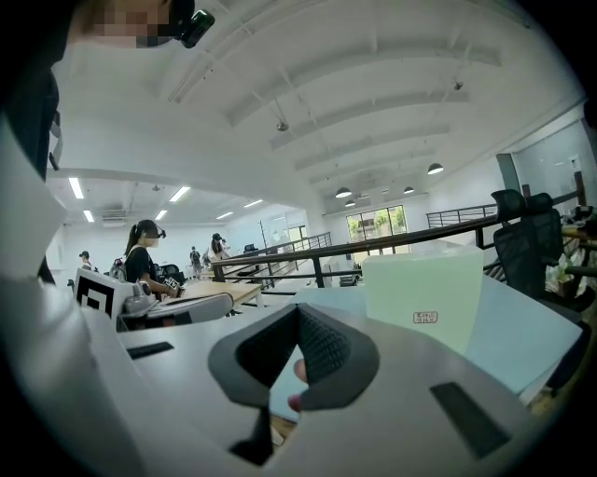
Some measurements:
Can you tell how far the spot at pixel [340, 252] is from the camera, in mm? Approx. 1122 mm.
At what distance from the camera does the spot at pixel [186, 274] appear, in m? Approx. 5.058 m.
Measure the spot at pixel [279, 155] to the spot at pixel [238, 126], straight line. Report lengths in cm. Approx. 165.4 cm.
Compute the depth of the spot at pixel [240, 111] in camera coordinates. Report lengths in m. Approx. 2.018 m.
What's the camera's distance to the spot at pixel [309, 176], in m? Approx. 5.548 m.
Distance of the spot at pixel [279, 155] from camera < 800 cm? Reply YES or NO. YES.
